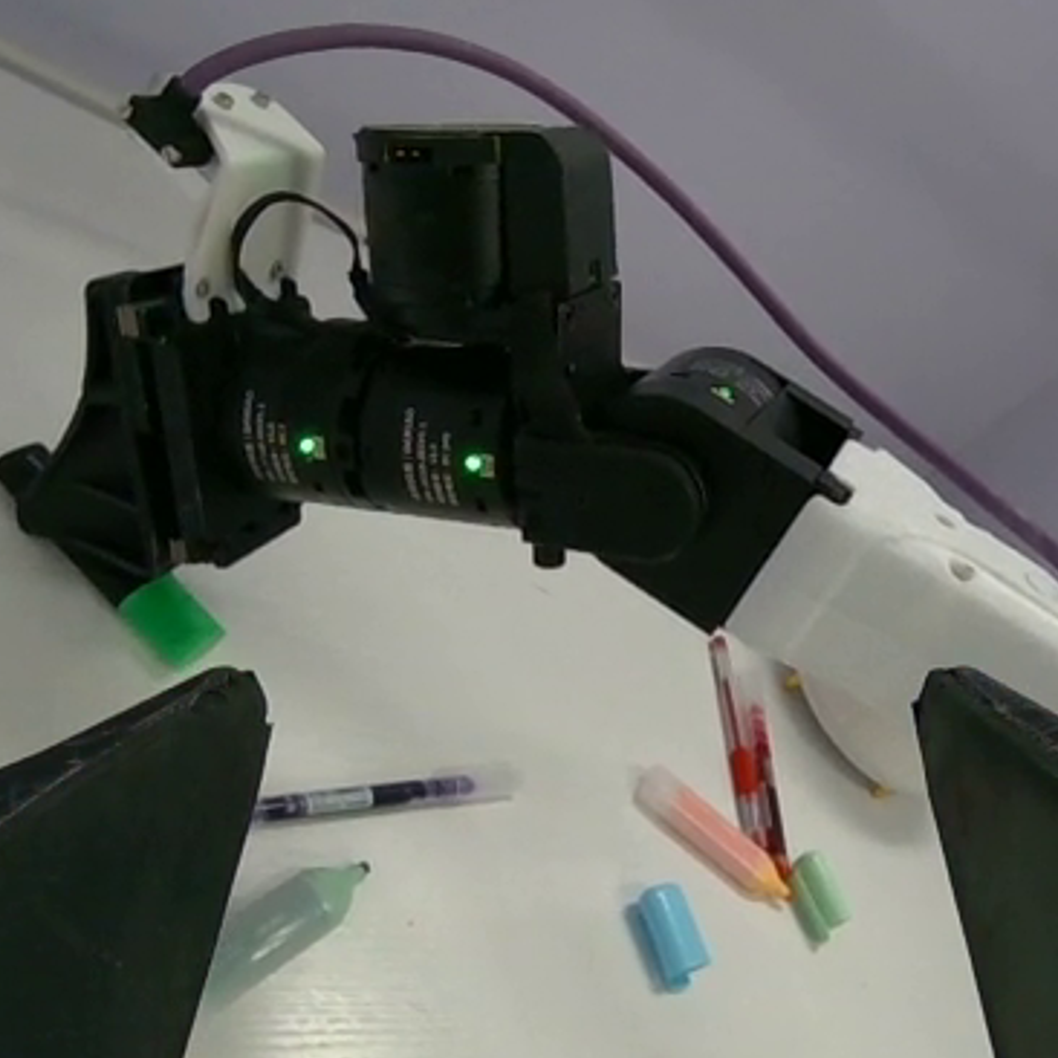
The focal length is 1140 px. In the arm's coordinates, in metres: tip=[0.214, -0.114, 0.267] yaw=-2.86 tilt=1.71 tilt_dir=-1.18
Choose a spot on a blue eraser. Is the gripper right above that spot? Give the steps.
Blue eraser: at (666, 917)
Spot straight below the gripper: below the picture
Offset right in the picture ≈ 0.234 m
Offset up in the picture ≈ 0.178 m
Picture right, in the arm's axes = (cos(yaw), sin(yaw)) = (cos(-2.86), sin(-2.86)) = (-0.961, -0.278)
Picture up, in the arm's axes = (-sin(yaw), cos(yaw)) = (0.278, -0.961)
Move = offset right × picture right + offset up × picture up = 0.234 × (-0.961, -0.278) + 0.178 × (0.278, -0.961) = (-0.175, -0.236) m
Target = tip + move = (0.214, -0.114) + (-0.175, -0.236) = (0.039, -0.350) m
Distance to move = √((-0.175)² + (-0.236)²) = 0.294 m
Lined up (within 0.02 m)? 0.294 ≥ 0.02, so no
